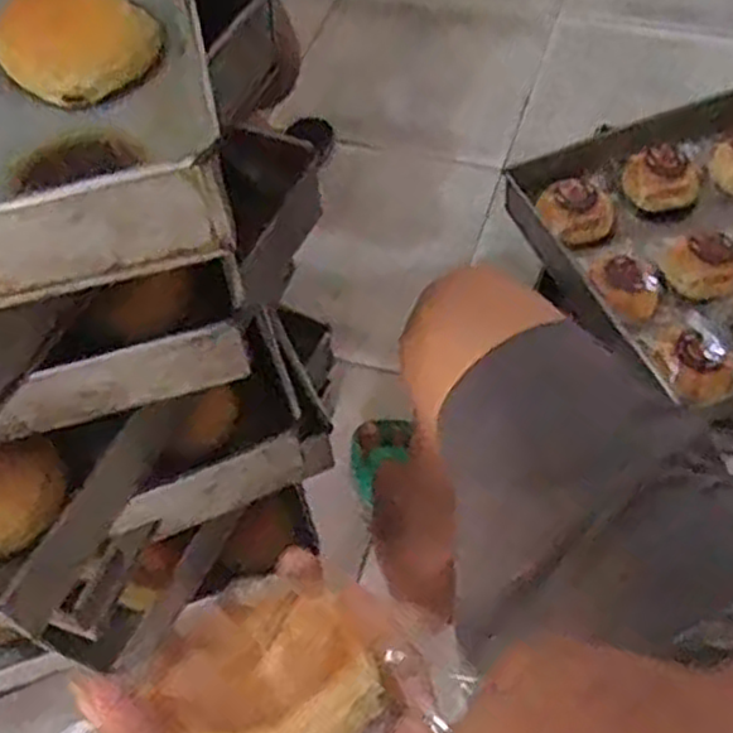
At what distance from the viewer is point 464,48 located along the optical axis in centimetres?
147.3

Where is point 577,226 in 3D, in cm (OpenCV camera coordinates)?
(26.1, -17.4, 109.9)

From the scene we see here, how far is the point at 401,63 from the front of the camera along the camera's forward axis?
141.3 centimetres

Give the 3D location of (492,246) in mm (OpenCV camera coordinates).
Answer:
(166, -158, 1163)

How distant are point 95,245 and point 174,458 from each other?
272 mm

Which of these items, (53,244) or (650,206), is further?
(650,206)

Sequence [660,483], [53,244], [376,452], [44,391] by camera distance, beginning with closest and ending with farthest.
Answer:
[53,244] < [660,483] < [44,391] < [376,452]

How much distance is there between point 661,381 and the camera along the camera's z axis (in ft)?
3.106

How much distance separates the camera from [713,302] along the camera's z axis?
1.026 meters

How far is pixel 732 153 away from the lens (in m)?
1.123

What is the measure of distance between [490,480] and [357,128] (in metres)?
0.951

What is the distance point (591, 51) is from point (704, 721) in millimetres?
1323

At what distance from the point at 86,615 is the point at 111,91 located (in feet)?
1.266

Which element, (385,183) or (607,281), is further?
(385,183)

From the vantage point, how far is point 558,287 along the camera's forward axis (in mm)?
1057

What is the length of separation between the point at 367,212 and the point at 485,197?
16.9 cm

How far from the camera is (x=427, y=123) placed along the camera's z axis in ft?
4.545

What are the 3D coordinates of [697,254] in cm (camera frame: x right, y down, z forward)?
(39.2, -13.3, 105.2)

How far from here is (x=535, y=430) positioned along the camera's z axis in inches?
19.28

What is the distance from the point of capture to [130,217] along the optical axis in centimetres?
40.9

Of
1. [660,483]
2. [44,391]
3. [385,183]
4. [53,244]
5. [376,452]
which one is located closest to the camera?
[53,244]

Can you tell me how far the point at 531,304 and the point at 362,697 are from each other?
0.299 m

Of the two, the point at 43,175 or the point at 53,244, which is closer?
the point at 53,244
